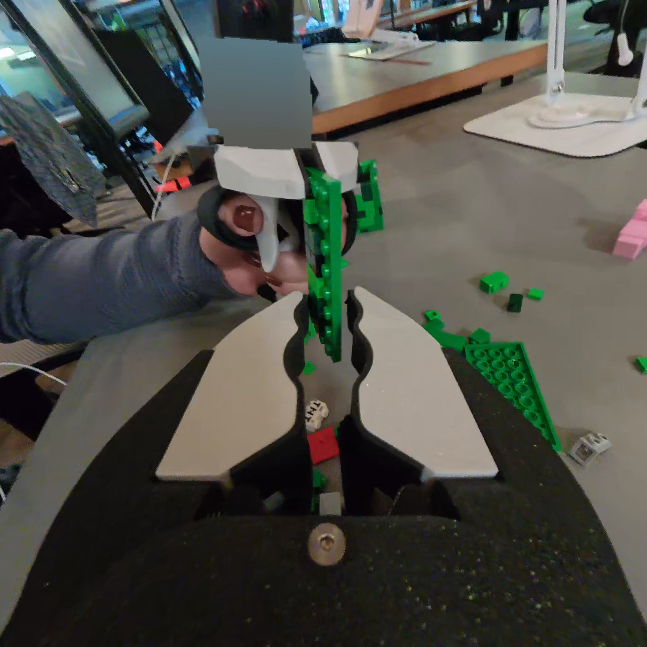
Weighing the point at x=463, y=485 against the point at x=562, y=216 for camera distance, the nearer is the point at x=463, y=485.
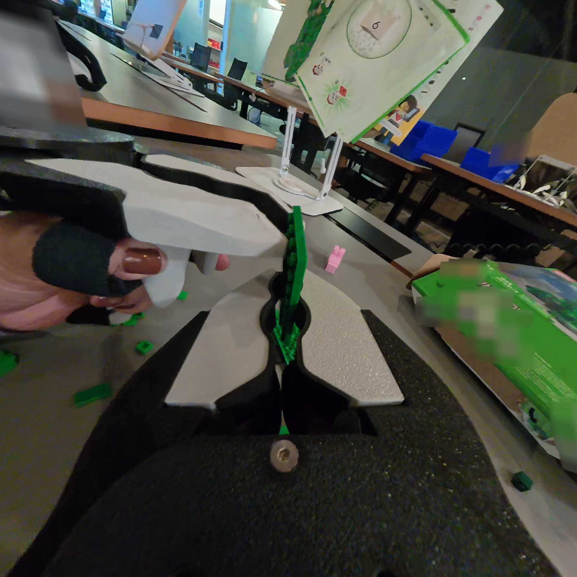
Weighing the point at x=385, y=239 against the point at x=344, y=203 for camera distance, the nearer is the point at x=385, y=239.
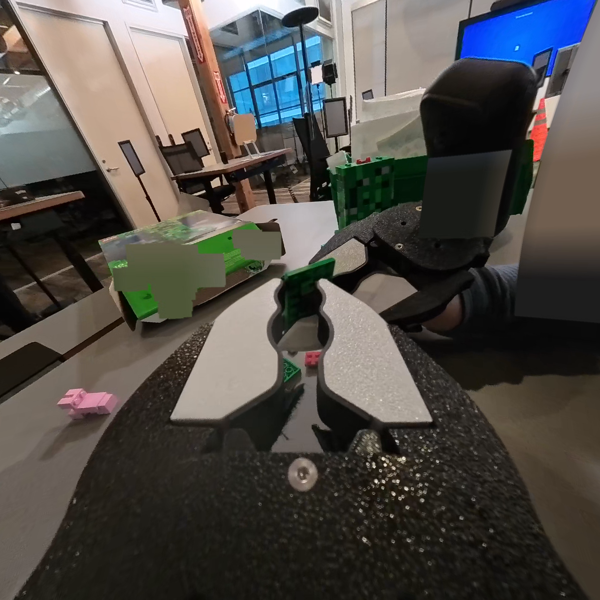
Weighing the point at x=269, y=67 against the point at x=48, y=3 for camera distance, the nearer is the point at x=48, y=3.
